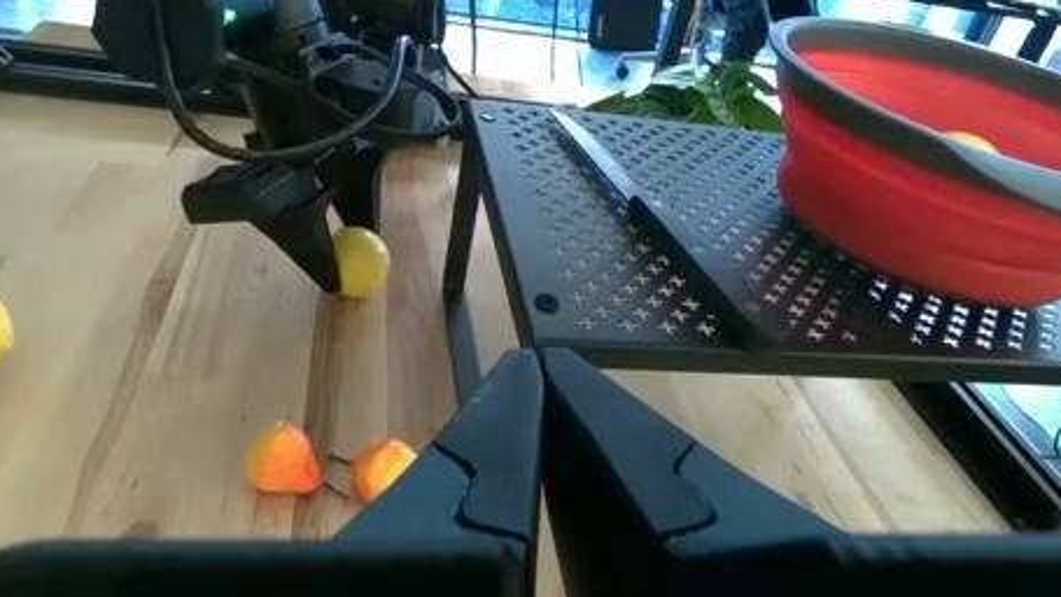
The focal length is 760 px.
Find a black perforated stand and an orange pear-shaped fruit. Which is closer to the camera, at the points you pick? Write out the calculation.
Black perforated stand: at (800, 315), depth ≈ 30.6 cm
Orange pear-shaped fruit: at (283, 469), depth ≈ 34.7 cm
Compare the depths: 30.6 < 34.7
Closer to the camera: black perforated stand
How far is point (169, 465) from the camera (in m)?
0.360
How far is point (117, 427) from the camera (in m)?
0.373
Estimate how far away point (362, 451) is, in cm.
38.8
